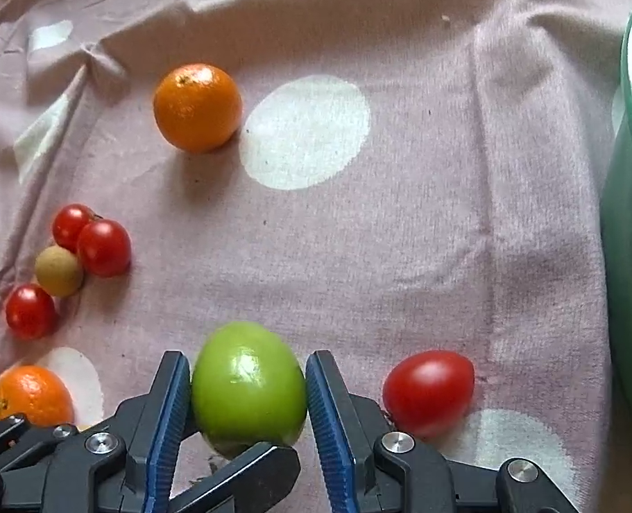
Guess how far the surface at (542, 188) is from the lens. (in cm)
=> 13.6 cm.
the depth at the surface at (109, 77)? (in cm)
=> 24.9 cm.
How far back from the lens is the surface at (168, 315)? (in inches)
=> 7.4 in.
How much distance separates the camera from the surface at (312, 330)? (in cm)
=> 16.7 cm.
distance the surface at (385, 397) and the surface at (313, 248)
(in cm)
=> 7.2 cm.
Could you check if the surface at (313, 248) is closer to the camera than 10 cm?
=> No.
